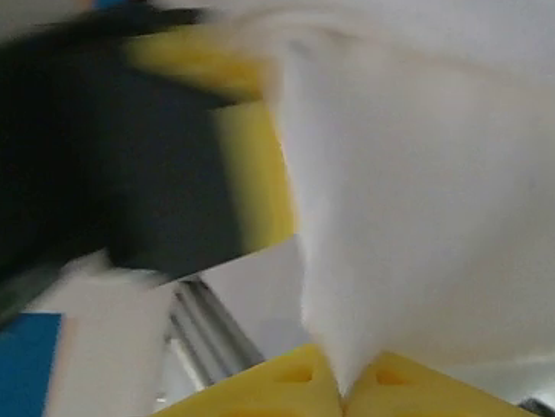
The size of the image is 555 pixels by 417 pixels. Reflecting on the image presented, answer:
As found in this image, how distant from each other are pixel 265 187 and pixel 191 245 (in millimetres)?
26

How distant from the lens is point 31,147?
0.14 meters

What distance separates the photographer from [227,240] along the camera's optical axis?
0.459 feet

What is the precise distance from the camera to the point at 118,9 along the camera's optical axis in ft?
0.53

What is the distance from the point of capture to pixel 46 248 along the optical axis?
0.500 feet

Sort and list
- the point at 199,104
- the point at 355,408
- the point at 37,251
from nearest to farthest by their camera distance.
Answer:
the point at 355,408, the point at 199,104, the point at 37,251

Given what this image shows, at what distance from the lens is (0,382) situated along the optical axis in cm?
68.9

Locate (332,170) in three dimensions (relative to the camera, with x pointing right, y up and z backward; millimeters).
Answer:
(12, 8, -125)

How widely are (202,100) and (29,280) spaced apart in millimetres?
64

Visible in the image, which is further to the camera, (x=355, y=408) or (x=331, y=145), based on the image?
(x=331, y=145)

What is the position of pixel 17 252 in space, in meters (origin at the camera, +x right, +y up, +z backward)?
(-0.059, -0.010, -0.144)

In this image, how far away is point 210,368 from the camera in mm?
641

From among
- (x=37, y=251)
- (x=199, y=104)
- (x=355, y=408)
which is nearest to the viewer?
(x=355, y=408)

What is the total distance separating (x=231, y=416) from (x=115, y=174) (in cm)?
8.4

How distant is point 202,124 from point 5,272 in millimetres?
59

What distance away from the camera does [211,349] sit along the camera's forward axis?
2.111 feet

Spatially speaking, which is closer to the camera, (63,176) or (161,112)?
(161,112)

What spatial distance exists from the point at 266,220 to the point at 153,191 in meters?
0.03

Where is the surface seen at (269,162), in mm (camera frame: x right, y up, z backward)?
(-1, 10, -127)

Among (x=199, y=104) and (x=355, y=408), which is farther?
(x=199, y=104)

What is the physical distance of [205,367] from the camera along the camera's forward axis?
2.133 feet

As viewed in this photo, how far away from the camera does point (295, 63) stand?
139 mm

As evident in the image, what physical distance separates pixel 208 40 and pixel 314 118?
0.04 meters
